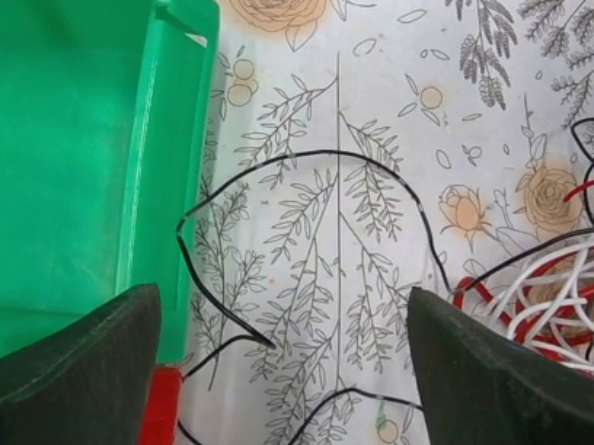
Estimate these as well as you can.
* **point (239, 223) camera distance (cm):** 21.5
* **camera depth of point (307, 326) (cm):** 21.4
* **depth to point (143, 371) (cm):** 13.0
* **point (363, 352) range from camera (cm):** 21.6
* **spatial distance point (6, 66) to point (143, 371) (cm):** 14.0
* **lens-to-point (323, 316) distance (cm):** 21.6
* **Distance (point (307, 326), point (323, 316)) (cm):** 0.7
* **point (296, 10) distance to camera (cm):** 22.8
